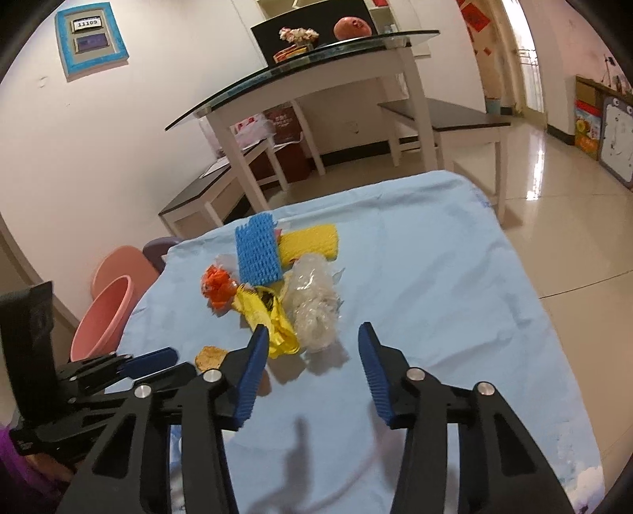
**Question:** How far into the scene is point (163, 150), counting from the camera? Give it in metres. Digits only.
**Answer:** 1.011

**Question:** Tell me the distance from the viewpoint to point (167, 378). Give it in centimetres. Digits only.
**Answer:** 14.0

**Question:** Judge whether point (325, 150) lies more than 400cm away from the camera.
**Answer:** No

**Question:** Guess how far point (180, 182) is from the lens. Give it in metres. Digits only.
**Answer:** 1.140

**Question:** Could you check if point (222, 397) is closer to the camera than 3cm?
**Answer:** No

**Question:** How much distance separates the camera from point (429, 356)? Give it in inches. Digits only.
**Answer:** 6.0

